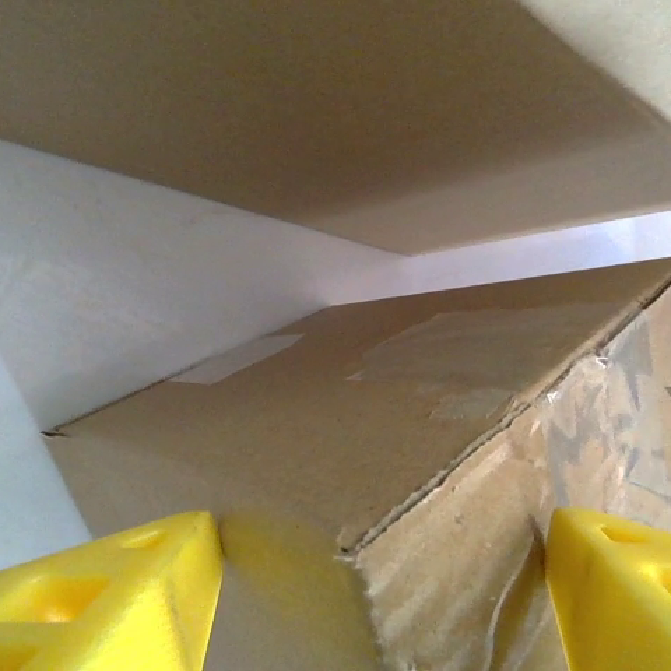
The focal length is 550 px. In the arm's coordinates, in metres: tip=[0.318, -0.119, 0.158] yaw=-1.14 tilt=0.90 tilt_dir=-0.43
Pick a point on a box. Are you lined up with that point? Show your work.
Box: at (387, 420)
Where the gripper would land, going straight down: (381, 539)
Offset right in the picture ≈ 0.002 m
Offset up in the picture ≈ 0.020 m
Picture right, in the arm's axes = (cos(yaw), sin(yaw)) = (cos(-1.14), sin(-1.14)) = (0.418, -0.909)
Picture up, in the arm's axes = (-sin(yaw), cos(yaw)) = (0.909, 0.418)
Move = offset right × picture right + offset up × picture up = 0.002 × (0.418, -0.909) + 0.020 × (0.909, 0.418) = (0.019, 0.007) m
Target = tip + move = (0.318, -0.119) + (0.019, 0.007) = (0.337, -0.112) m
Distance to move = √(0.019² + 0.007²) = 0.02025 m
Lined up (within 0.02 m)? 0.02025 ≥ 0.02, so no
